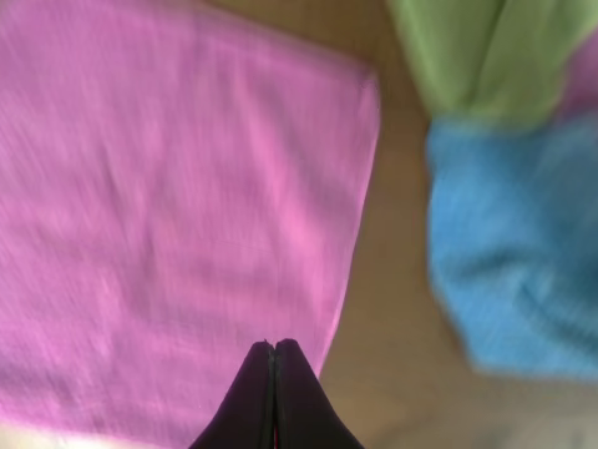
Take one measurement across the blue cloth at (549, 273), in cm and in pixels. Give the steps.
Real size ≈ 18.5 cm
Endpoints: (549, 127), (549, 376)
Apparent size = 376 - 127 = 249 px
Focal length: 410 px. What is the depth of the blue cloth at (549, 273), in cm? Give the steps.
Depth = focal length × real size / apparent size = 410 × 18.5 / 249 = 30.5 cm
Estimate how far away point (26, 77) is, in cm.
26.4
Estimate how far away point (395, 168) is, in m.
0.30
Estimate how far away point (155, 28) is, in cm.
27.1
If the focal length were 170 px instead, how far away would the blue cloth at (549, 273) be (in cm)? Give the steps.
Depth = focal length × real size / apparent size = 170 × 18.5 / 249 = 12.6 cm
